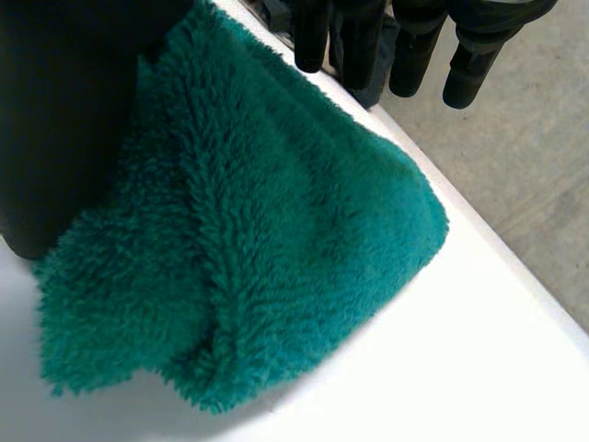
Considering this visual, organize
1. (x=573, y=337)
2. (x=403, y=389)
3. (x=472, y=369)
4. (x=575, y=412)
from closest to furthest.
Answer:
(x=403, y=389) → (x=472, y=369) → (x=575, y=412) → (x=573, y=337)

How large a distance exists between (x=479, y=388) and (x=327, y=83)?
45.1cm

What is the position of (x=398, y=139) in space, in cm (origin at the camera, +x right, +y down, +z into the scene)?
(18.9, -13.8, 63.8)

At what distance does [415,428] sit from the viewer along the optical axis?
14.3 centimetres

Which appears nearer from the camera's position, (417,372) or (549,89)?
(417,372)

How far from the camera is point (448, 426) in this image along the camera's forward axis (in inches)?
6.15

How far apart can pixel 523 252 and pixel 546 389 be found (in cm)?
41.0

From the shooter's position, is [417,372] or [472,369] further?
[472,369]

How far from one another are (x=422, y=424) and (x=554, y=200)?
58.3cm

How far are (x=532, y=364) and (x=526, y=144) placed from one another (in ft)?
1.56

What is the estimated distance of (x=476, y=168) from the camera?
67.2cm

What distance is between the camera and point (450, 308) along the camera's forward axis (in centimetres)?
24.3

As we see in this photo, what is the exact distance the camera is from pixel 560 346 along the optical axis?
361 millimetres

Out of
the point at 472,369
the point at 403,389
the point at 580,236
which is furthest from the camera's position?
the point at 580,236

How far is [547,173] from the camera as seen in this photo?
593mm

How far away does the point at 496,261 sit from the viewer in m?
0.43

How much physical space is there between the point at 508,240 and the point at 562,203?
9.8 centimetres

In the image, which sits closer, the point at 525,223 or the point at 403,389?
the point at 403,389

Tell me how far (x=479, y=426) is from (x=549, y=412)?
102 mm

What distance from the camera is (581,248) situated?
55.0cm

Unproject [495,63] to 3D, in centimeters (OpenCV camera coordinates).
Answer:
(38.1, -28.7, 67.0)

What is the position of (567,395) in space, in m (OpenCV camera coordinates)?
(0.209, 0.135, 0.273)

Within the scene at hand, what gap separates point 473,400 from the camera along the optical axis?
18.3 cm
